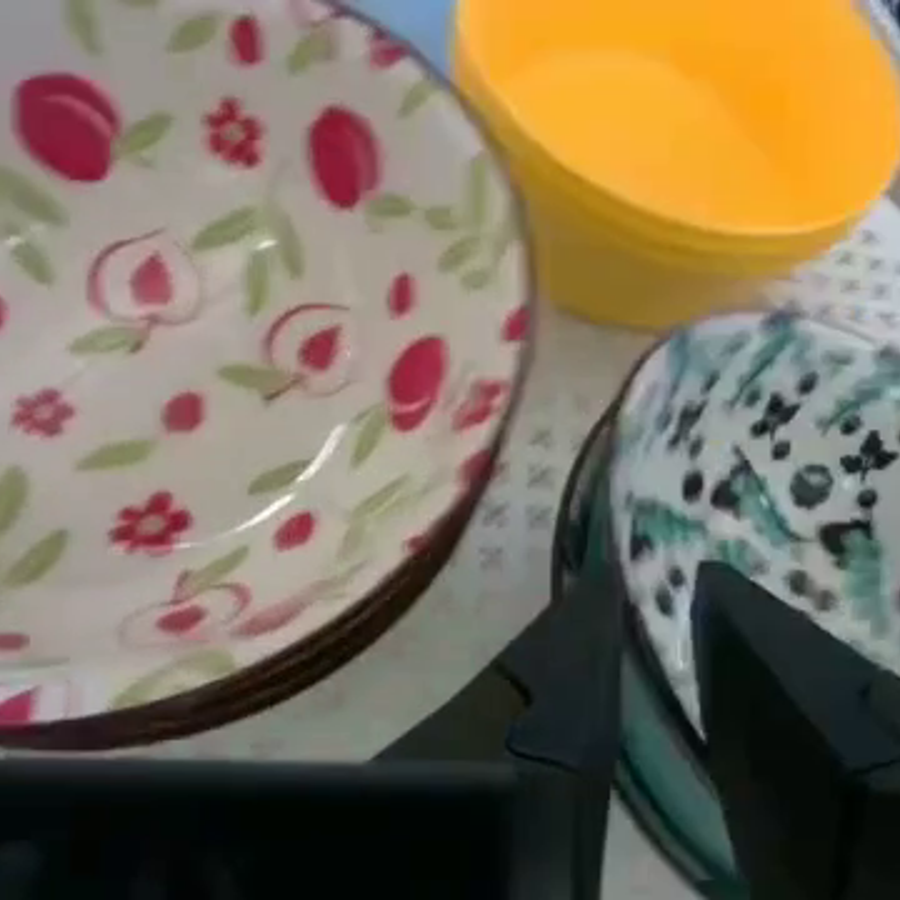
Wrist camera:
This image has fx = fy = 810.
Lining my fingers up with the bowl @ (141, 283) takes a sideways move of 3.7 inches to the left.
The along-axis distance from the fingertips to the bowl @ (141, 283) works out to 2.6 inches.
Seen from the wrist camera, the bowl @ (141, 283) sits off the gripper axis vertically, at 1.3 inches up.
